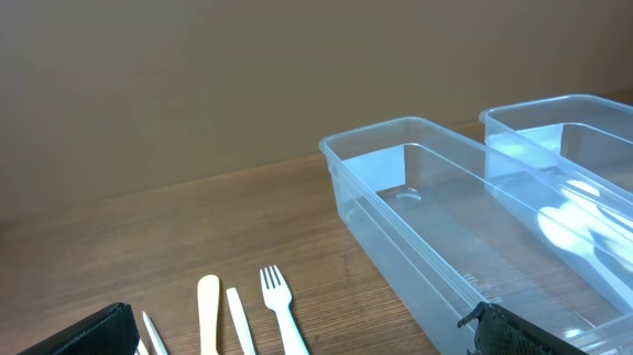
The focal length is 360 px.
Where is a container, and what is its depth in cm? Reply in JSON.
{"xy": [469, 237], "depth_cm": 37.8}
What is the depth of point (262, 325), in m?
0.321
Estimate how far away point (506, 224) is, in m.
0.363
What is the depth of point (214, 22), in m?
0.504
